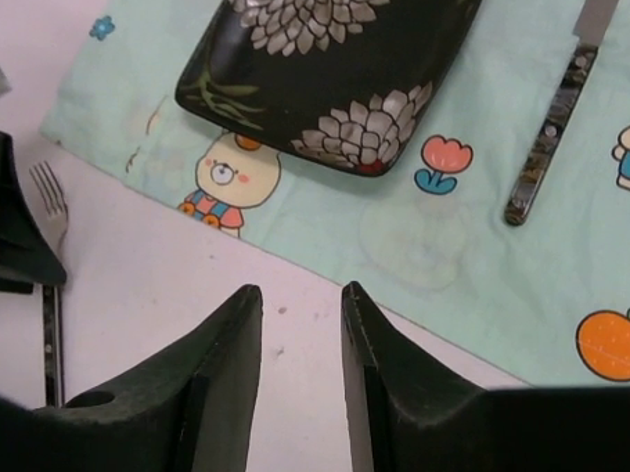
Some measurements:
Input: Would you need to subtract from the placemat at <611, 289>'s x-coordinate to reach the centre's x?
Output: yes
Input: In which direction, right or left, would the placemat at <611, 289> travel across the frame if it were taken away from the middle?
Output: right
